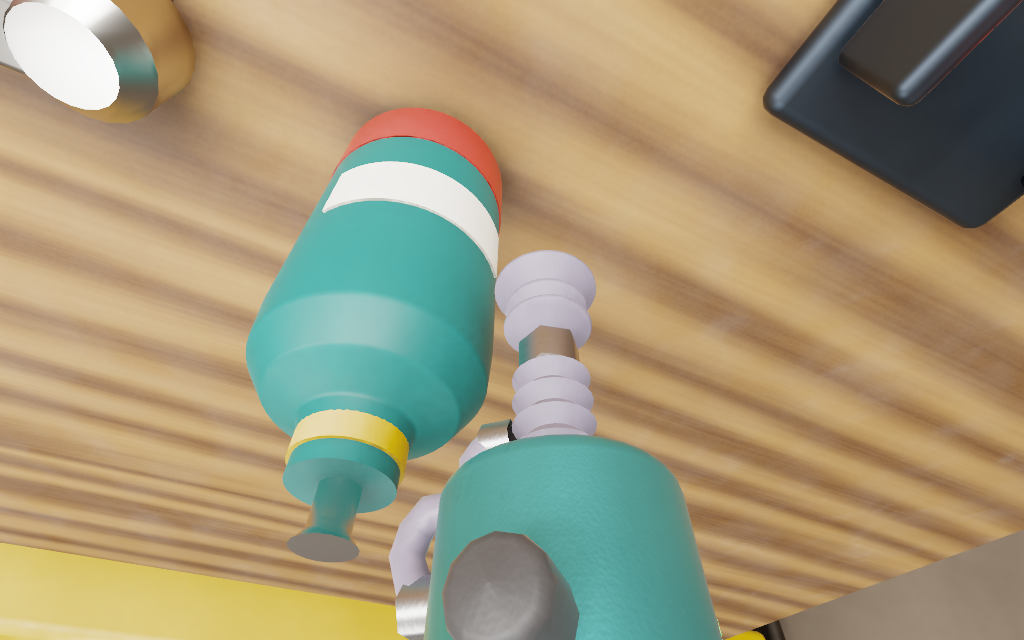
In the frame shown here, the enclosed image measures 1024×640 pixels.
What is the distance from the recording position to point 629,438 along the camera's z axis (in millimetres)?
367

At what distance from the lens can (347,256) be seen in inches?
5.00

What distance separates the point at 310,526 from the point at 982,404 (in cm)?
42.4

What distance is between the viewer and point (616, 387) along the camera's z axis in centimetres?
32.7

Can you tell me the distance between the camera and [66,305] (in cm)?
28.2

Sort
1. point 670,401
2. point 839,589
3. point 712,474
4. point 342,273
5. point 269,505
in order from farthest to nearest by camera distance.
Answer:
point 839,589 → point 269,505 → point 712,474 → point 670,401 → point 342,273

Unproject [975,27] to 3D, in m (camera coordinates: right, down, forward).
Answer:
(0.125, -0.079, 0.135)

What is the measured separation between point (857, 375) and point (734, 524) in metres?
0.210

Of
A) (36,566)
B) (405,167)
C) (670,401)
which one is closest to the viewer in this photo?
(405,167)

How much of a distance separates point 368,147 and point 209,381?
0.232 meters

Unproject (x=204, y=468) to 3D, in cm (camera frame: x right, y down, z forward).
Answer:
(-24.5, 11.8, 40.1)

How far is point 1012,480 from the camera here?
40.2cm

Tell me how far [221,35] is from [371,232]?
0.121 metres

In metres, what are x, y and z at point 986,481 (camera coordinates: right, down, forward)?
(0.381, 0.130, 0.404)

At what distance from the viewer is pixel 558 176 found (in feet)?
0.740

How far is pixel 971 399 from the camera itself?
33.2cm

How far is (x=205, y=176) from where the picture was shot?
0.227m

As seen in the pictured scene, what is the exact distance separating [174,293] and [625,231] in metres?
0.243

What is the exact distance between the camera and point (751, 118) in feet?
0.679

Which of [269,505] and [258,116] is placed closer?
[258,116]

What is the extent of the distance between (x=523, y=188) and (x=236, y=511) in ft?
1.340

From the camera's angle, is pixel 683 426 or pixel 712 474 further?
pixel 712 474

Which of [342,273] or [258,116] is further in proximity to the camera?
[258,116]
